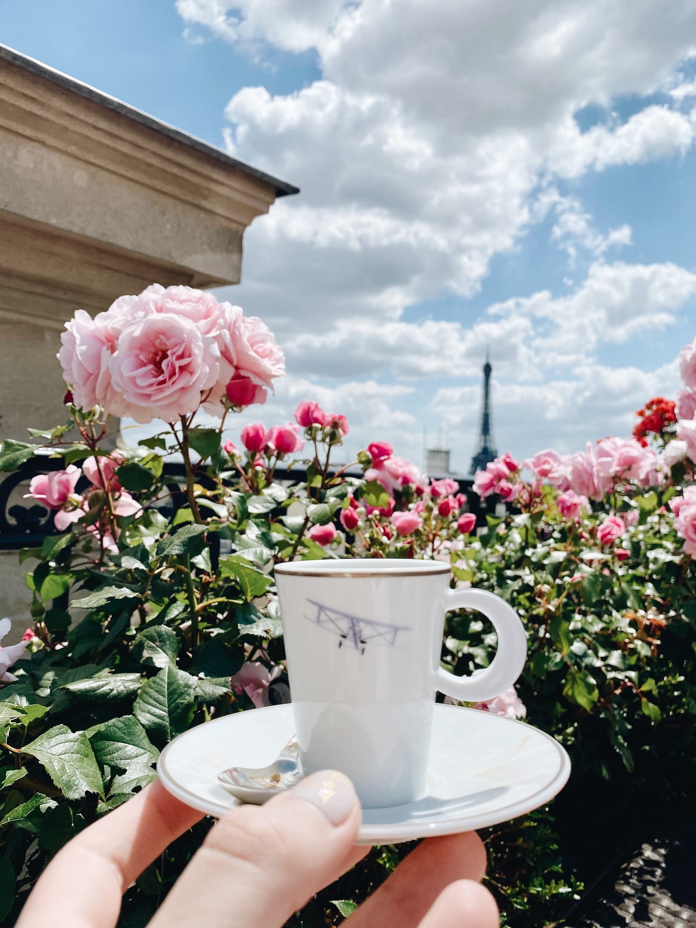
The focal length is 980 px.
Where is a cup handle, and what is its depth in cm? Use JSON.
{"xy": [503, 653], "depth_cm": 31.6}
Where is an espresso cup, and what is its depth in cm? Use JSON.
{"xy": [380, 666], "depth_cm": 29.6}
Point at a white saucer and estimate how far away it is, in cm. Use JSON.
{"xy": [457, 771], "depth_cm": 31.0}
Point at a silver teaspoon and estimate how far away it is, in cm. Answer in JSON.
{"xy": [265, 777], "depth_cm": 29.0}
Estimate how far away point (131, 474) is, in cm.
45.8
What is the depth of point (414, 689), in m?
0.30
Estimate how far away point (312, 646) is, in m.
0.30
